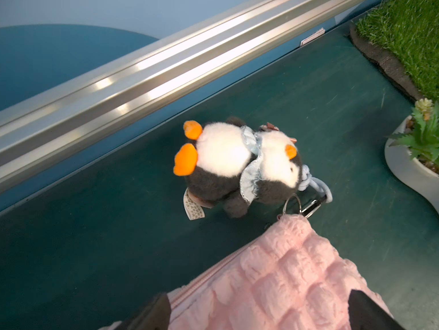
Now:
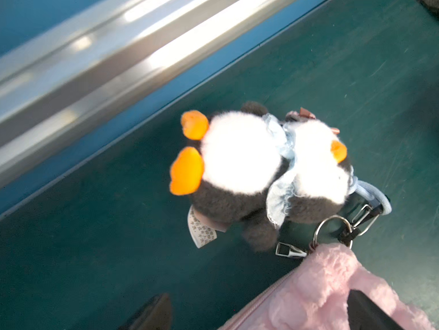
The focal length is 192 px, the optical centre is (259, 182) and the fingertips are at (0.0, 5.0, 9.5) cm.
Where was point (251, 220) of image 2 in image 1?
[229, 196]
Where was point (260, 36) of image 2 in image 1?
[245, 71]
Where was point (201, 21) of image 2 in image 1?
[200, 63]
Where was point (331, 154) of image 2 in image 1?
[285, 153]
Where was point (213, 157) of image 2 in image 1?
[204, 151]
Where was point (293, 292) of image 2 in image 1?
[260, 247]
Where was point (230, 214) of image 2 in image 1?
[215, 191]
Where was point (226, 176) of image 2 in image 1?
[213, 163]
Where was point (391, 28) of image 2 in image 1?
[341, 71]
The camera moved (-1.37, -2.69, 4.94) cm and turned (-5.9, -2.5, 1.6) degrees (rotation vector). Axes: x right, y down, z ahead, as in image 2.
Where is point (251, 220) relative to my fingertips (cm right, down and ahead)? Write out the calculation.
Match in image 1: (229, 196)
Lens distortion: small
Corrected for the turn = (229, 196) rotated by (5.9, 2.5, -1.6) degrees = (238, 177)
Parallax in y = 177 − 220 = -43 px
Pixels from centre = 177 − 182 = -5 px
Depth = (focal length × move down − pixels from centre × move ahead) / parallax = (192 × (-2.69) − (-5) × 4.94) / (-43) = (-516.48 − (-24.7)) / (-43) = -491.78 / (-43) = 11.4 cm
Right of the camera ≈ -0.5 cm
Down from the camera ≈ 2.0 cm
From the fingertips = (right, down, depth) − fingertips = (-0.5, 2.0, 11.4) − (0.0, 5.0, 9.5) = (-0.5, -3.0, 1.9) cm
Between the fingers? no
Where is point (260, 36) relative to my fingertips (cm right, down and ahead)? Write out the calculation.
Match in image 1: (245, 71)
Lens distortion: small, but non-square pixels can throw off triangulation
Depth ≈ 19.2 cm
Right of the camera ≈ 0.1 cm
Down from the camera ≈ -13.7 cm
From the fingertips = (right, down, depth) − fingertips = (0.1, -13.7, 19.2) − (0.0, 5.0, 9.5) = (0.1, -18.7, 9.7) cm
Between the fingers? no
